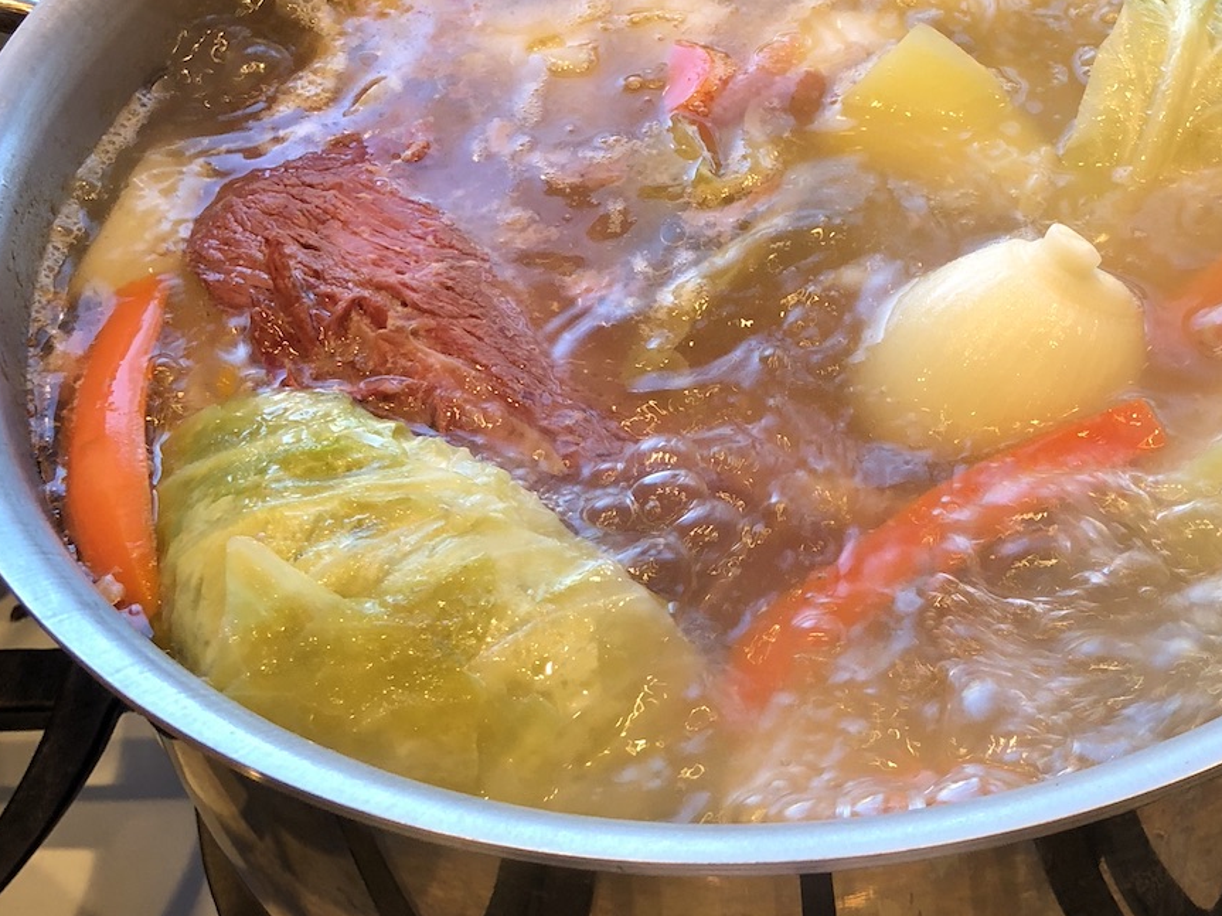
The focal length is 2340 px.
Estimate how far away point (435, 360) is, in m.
0.467
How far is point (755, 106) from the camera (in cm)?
53.4
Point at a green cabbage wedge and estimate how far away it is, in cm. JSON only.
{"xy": [414, 605], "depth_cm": 40.9}
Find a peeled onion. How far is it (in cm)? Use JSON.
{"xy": [1000, 344], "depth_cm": 46.2}
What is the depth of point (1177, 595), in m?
0.430
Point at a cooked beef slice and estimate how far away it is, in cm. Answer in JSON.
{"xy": [388, 307], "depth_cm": 47.6}
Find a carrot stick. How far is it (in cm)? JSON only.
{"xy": [929, 540], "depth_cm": 44.0}
